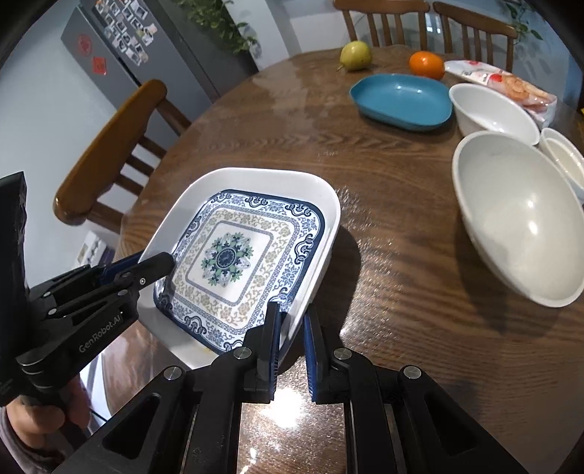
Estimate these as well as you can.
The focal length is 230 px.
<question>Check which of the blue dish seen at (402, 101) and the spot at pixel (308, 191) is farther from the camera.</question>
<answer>The blue dish seen at (402, 101)</answer>
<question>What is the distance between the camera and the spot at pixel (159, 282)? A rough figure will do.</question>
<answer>16 cm</answer>
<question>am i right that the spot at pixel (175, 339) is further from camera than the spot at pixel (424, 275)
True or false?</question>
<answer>False</answer>
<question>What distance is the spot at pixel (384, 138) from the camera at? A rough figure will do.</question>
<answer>22 cm</answer>
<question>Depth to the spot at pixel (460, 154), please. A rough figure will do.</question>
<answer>12 cm</answer>
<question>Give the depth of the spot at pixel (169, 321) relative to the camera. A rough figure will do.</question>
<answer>14 cm</answer>
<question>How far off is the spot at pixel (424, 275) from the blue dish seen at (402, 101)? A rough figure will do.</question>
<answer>24 cm</answer>
